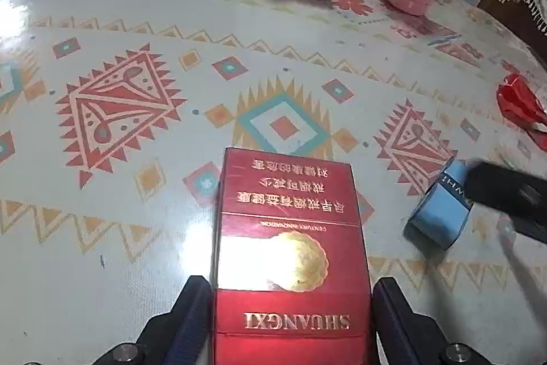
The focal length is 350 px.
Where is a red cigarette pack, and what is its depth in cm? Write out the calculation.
Pixel: (290, 263)
Edges: (214, 263), (367, 265)
Size in pixels = sqrt((367 - 214)^2 + (265 - 263)^2) = 153 px
Real size: about 5.4 cm
Distance from the camera = focal length * real size / size in pixels = 350 * 5.4 / 153 = 12.4 cm
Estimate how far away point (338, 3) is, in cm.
31.1
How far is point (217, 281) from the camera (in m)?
0.11
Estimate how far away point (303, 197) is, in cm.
13.2
